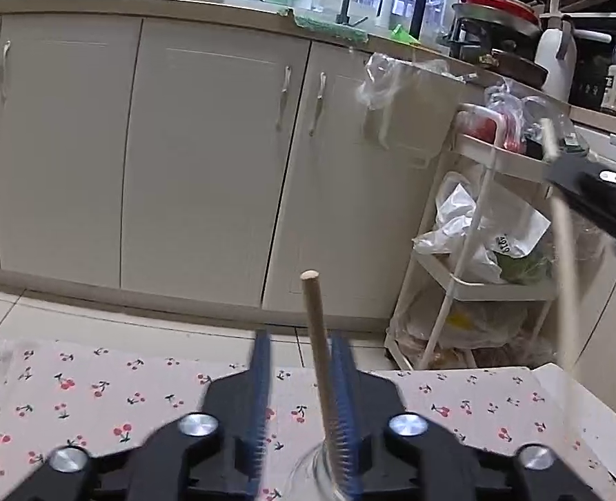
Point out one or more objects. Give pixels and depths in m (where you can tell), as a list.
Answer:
- wooden chopstick (325, 374)
- cherry-print tablecloth (106, 408): 0.271 m

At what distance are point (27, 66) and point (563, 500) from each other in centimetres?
105.8

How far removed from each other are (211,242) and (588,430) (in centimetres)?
89.1

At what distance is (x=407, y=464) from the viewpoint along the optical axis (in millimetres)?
75

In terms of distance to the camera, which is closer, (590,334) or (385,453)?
(385,453)

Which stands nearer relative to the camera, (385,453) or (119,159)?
(385,453)

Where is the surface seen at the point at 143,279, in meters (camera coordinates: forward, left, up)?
(1.011, 0.412, -0.074)

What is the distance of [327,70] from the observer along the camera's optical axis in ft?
2.779

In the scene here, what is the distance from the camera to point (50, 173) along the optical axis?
85.2cm

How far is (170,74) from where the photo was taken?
81.0 cm

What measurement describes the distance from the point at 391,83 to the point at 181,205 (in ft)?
1.741

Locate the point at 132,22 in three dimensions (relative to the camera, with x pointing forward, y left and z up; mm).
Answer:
(747, 366, 477)

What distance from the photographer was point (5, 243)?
904mm

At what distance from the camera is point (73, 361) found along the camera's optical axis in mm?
300

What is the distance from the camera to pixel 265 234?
1.000 metres

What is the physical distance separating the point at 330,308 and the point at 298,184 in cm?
34.6

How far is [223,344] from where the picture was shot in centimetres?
103.5

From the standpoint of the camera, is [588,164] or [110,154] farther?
[110,154]
